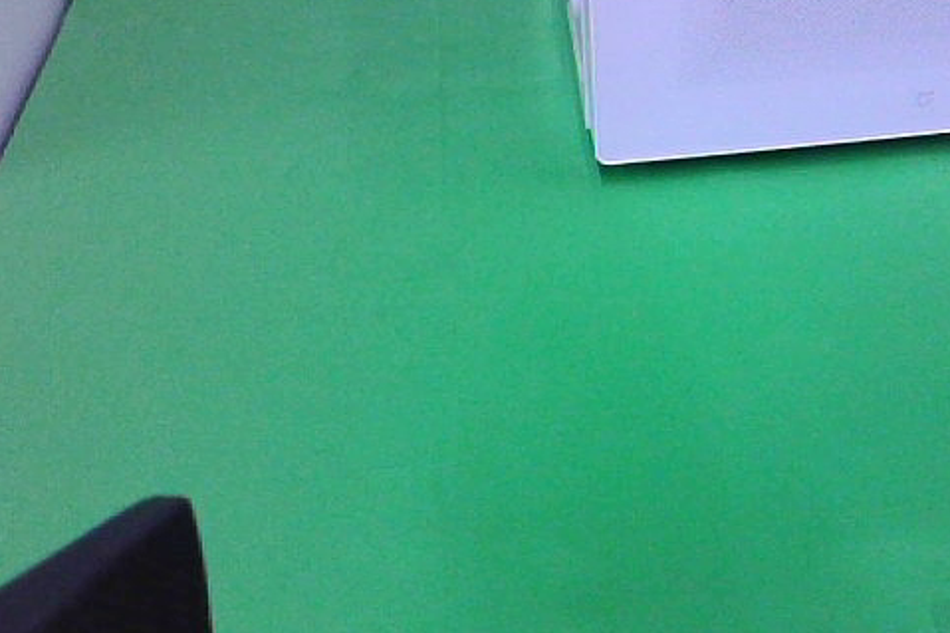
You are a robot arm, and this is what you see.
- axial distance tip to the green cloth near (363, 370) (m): 0.327
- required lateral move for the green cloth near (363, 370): left
